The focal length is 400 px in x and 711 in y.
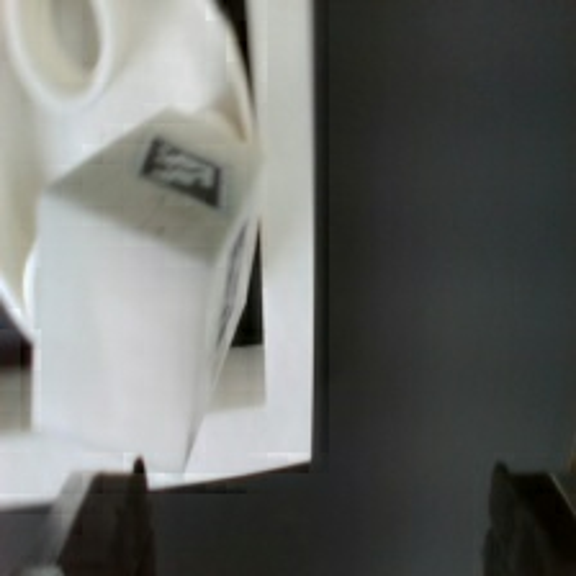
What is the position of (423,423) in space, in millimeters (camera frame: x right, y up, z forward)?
(72, -43, 223)

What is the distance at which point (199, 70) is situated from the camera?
155 mm

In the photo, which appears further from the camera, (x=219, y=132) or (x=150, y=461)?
(x=219, y=132)

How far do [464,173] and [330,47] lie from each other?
2.85 inches

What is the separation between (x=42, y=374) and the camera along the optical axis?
0.091 m

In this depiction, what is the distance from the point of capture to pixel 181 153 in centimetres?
11.5

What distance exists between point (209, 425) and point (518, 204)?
0.513 feet

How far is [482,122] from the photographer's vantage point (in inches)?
7.27

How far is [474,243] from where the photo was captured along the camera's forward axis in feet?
0.654

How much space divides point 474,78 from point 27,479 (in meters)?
0.213

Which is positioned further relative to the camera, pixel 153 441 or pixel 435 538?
pixel 435 538

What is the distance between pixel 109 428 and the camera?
0.316 feet

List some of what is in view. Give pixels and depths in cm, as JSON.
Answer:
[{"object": "leg", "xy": [142, 322], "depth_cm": 9.1}, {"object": "rail", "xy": [289, 245], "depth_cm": 15.6}, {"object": "disc", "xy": [104, 52], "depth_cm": 13.6}]

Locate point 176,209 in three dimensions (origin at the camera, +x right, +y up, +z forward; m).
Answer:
(-0.028, 0.010, 0.096)

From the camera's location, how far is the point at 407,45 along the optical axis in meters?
0.173

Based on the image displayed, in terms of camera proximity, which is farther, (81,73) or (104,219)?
(81,73)

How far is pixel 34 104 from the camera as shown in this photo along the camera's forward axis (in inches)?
5.96

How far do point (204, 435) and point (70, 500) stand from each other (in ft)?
0.332
